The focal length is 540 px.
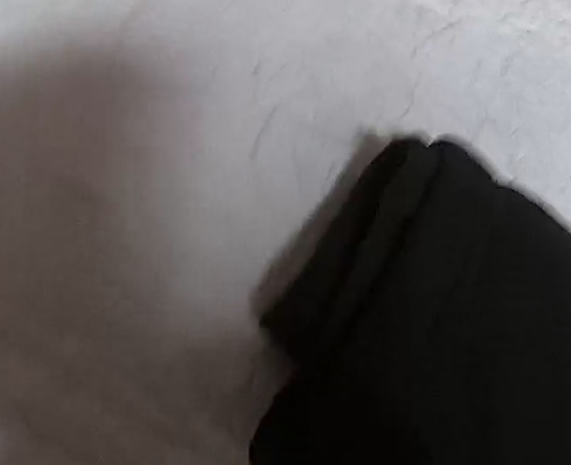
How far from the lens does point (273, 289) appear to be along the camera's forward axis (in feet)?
0.59

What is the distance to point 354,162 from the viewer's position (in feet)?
0.69

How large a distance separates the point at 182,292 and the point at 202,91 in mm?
80

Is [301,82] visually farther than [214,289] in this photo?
Yes

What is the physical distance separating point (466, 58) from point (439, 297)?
14.4cm

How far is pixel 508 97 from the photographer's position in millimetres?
264

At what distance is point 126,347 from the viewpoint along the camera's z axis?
16.1 centimetres

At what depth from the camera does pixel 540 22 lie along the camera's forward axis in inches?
12.21

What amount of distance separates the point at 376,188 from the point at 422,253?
0.104 ft

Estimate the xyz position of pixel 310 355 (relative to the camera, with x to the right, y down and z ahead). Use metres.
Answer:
(0.008, 0.041, 0.175)

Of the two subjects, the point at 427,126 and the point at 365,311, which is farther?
the point at 427,126

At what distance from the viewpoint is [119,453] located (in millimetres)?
150

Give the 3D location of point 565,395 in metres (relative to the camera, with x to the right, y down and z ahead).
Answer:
(0.119, 0.066, 0.196)

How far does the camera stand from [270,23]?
22.7cm

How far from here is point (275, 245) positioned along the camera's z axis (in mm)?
187

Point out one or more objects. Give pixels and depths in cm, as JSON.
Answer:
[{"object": "white quilt", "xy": [68, 147], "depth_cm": 17.9}]

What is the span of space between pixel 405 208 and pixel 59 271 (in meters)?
0.13

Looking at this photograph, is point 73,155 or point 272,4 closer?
point 73,155
